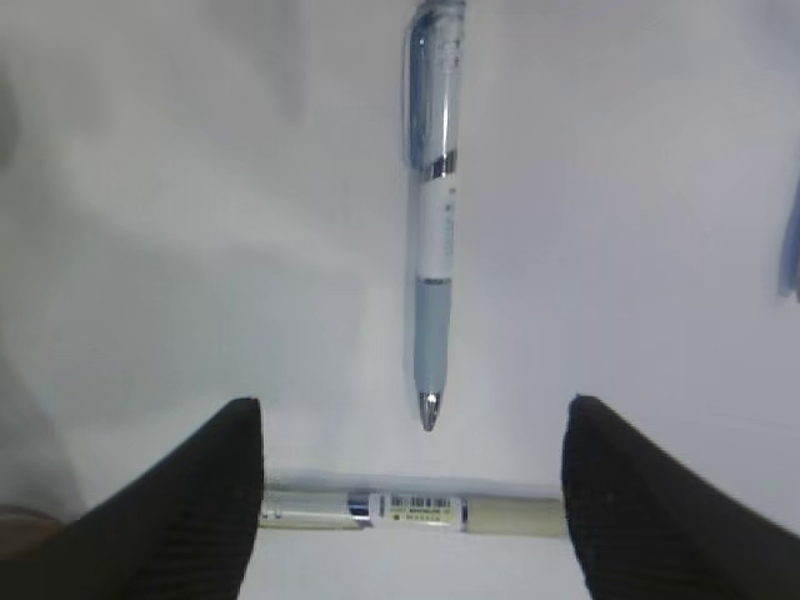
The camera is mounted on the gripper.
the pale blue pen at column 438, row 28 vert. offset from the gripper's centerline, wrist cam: 77mm up.
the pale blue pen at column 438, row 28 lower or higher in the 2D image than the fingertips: Higher.
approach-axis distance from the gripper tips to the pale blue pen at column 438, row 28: 94mm.
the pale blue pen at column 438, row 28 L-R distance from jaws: 8mm right.
